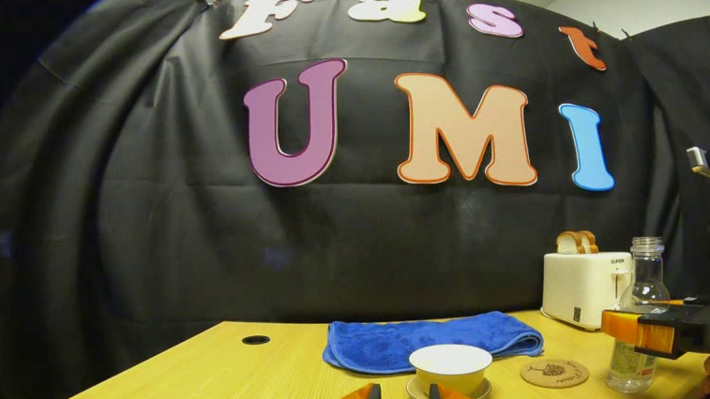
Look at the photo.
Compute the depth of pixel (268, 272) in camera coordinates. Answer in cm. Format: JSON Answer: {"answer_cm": 61.8}
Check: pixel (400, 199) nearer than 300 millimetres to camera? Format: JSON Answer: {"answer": false}
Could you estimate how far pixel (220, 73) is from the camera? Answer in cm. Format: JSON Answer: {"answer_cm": 71.7}
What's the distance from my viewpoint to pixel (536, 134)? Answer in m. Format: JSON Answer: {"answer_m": 0.648}
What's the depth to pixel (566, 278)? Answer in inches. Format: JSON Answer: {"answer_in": 17.9}
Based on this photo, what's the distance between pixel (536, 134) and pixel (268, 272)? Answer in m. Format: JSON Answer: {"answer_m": 0.743}
